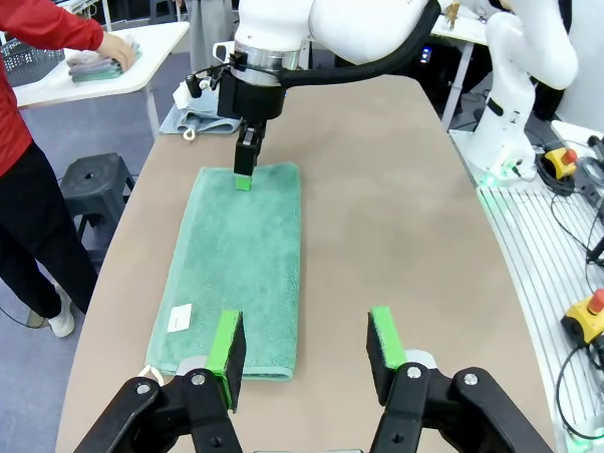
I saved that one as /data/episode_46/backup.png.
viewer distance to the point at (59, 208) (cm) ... 82.2
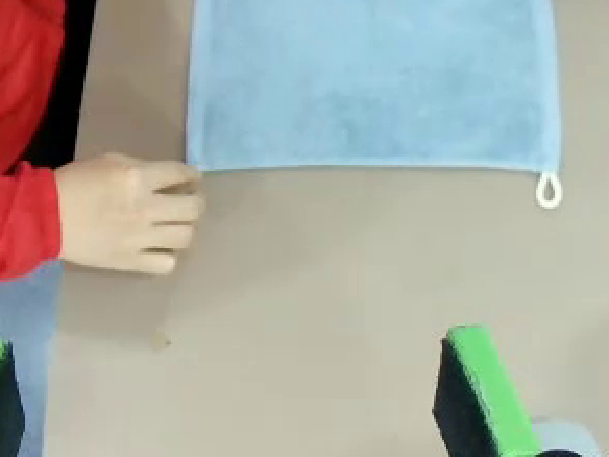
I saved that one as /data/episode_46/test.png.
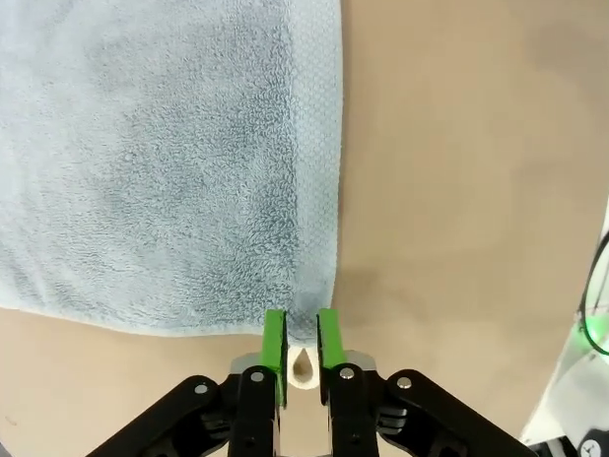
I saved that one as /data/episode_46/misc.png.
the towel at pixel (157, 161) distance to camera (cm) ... 14.5
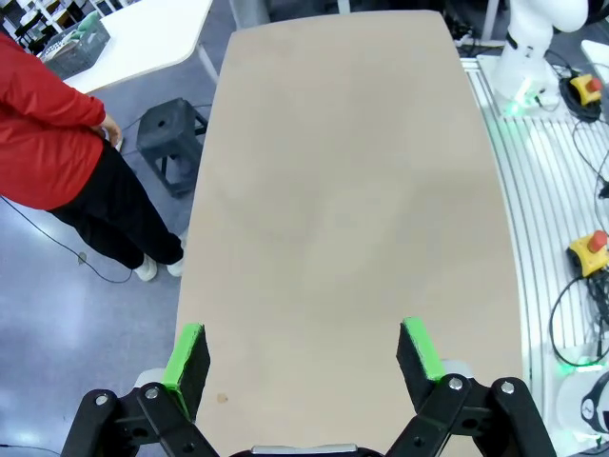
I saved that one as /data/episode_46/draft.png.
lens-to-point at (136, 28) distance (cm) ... 105.5
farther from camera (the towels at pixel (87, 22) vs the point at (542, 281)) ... towels at pixel (87, 22)
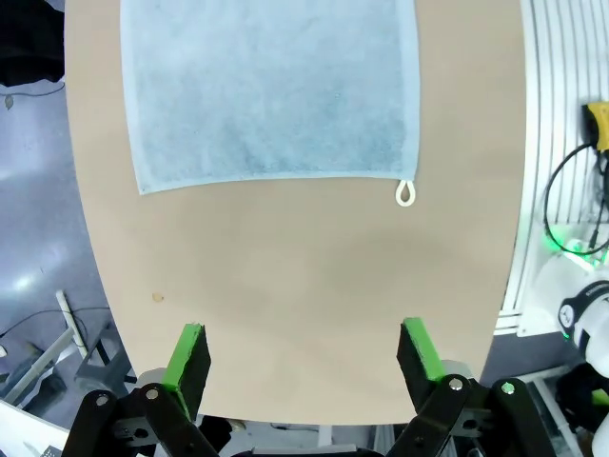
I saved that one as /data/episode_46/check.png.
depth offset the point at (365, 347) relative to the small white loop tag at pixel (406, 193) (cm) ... 8.1
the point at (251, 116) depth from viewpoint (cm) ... 37.2
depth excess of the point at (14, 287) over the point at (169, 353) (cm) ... 120.8
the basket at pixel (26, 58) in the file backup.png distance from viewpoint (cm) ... 87.4
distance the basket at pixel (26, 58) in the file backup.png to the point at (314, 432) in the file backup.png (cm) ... 133.7
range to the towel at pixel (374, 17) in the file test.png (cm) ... 70.9
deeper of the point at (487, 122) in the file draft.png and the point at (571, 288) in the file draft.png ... point at (487, 122) in the file draft.png
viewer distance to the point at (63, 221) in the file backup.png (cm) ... 84.7
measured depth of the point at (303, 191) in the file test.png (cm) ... 68.2
